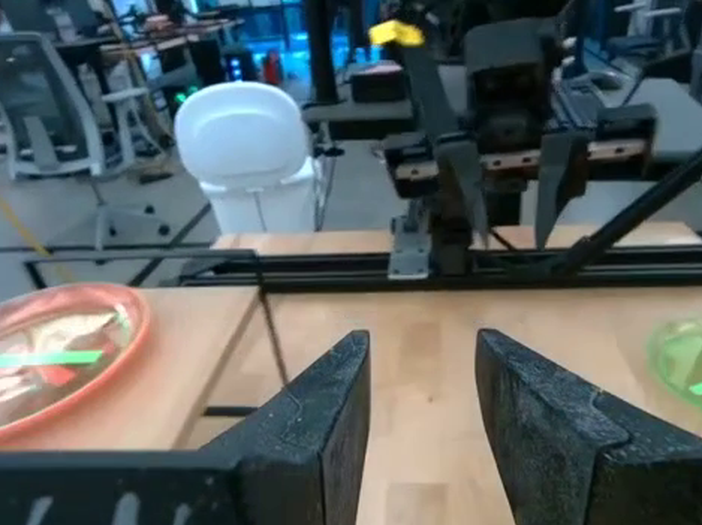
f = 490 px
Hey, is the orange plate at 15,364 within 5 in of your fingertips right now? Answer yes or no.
no

